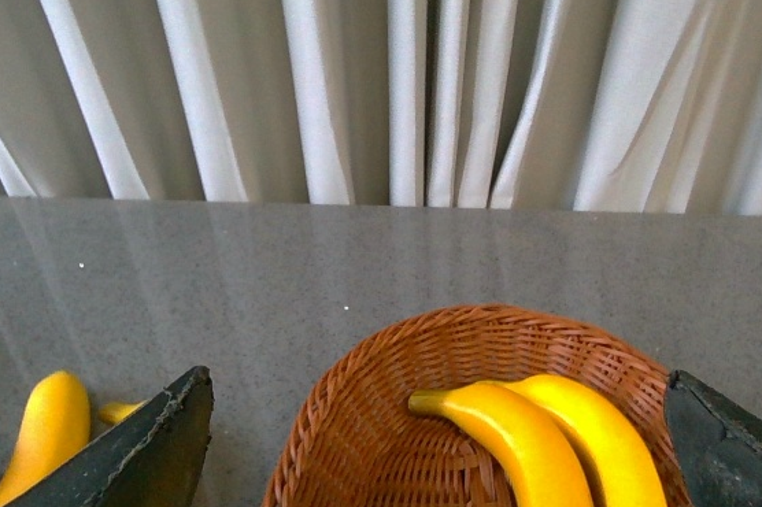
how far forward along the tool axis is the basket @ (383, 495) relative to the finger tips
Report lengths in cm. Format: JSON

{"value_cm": 13.7}

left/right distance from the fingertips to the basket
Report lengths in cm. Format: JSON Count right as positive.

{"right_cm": -1.5}

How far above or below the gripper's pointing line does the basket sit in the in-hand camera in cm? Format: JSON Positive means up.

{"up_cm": -21.5}

